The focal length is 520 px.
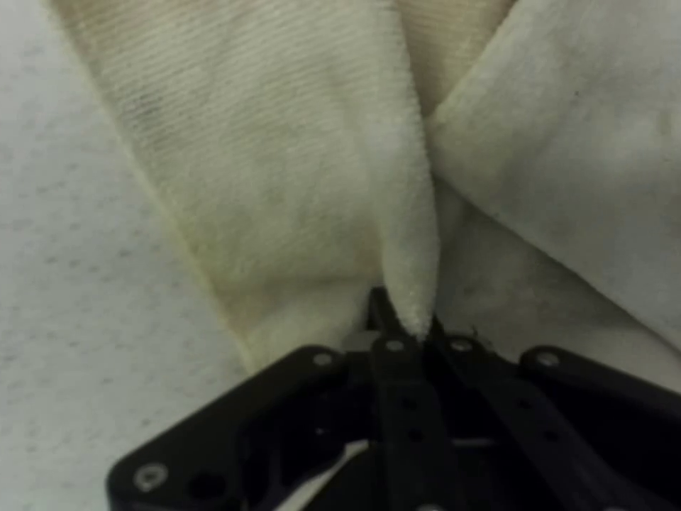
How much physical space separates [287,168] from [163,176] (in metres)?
0.04

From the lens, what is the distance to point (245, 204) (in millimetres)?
154

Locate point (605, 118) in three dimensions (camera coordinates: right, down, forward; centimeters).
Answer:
(8.0, -4.2, 16.6)

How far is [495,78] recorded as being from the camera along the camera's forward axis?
6.00 inches

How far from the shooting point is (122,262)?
145 mm

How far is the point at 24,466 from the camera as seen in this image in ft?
0.53

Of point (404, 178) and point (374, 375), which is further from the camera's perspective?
point (404, 178)

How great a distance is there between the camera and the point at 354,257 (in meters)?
0.16

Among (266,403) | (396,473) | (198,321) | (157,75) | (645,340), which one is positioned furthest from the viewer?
(645,340)

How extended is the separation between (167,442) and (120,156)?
8.2 centimetres

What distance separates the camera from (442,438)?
9.0cm

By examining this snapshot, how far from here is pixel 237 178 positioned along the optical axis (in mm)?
151

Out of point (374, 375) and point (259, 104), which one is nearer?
point (374, 375)

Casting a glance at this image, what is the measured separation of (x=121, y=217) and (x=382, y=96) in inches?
3.17

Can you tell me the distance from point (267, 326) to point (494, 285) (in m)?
0.08

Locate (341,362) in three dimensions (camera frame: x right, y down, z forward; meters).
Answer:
(0.000, 0.025, 0.121)

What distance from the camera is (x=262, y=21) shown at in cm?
13.8

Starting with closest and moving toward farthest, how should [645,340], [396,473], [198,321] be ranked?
[396,473] → [198,321] → [645,340]

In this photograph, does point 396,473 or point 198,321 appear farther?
point 198,321

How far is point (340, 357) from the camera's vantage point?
122 millimetres

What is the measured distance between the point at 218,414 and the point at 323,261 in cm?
7.2

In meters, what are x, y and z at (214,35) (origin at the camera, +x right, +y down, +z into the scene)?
(-0.034, -0.059, 0.138)

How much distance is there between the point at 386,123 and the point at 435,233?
39 millimetres
